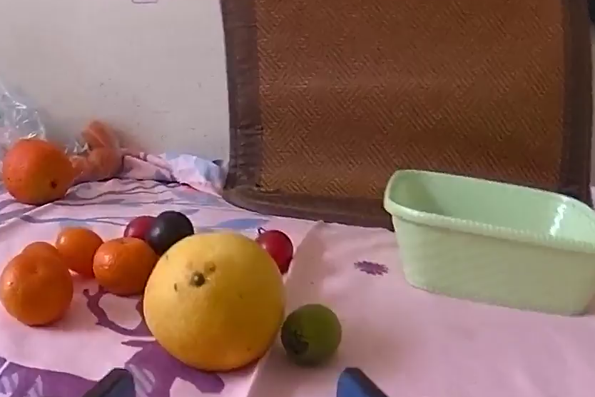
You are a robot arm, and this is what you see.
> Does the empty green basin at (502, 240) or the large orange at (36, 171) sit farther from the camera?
The large orange
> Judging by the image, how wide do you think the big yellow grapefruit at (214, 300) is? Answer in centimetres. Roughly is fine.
6 centimetres
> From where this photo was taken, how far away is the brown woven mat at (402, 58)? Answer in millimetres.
486 millimetres
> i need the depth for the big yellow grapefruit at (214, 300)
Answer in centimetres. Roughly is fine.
22 centimetres
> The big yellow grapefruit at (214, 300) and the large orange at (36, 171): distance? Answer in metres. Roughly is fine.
0.31 metres
